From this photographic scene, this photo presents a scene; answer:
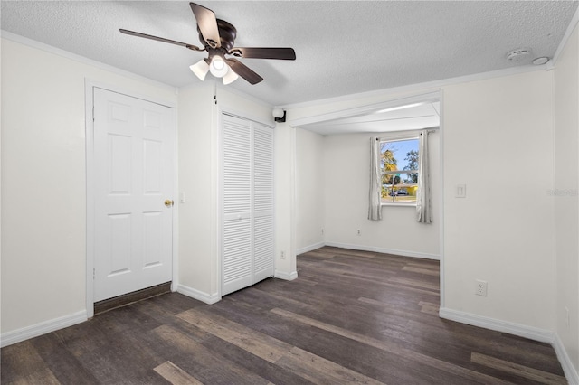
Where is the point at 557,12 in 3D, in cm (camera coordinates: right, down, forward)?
(169, -113, 175)

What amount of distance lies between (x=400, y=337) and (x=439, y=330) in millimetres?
420

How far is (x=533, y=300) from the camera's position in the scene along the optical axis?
7.84ft

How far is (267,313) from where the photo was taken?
2.79m

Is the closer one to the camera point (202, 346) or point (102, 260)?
point (202, 346)

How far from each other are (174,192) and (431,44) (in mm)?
2945

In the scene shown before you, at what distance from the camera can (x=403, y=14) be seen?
180 cm

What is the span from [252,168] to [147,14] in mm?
2015

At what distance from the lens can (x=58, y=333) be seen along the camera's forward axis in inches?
92.0

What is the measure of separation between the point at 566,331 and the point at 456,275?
0.83m

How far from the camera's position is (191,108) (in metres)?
3.18

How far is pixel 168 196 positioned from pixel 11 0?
1.98 metres

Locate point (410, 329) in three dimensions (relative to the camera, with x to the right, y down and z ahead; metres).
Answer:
(1.08, 1.22, 2.48)

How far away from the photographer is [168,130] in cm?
324

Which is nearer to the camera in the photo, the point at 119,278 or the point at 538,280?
the point at 538,280

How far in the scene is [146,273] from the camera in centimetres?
304

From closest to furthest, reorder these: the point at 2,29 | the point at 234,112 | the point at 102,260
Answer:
the point at 2,29, the point at 102,260, the point at 234,112

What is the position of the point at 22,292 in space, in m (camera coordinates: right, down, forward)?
(-2.12, 0.79, 2.21)

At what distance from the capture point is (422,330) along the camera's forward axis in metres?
2.47

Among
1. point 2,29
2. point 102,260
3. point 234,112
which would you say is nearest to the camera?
point 2,29

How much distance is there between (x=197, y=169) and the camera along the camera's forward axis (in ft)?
10.2

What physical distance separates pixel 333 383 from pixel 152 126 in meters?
2.95

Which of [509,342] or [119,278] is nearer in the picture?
[509,342]
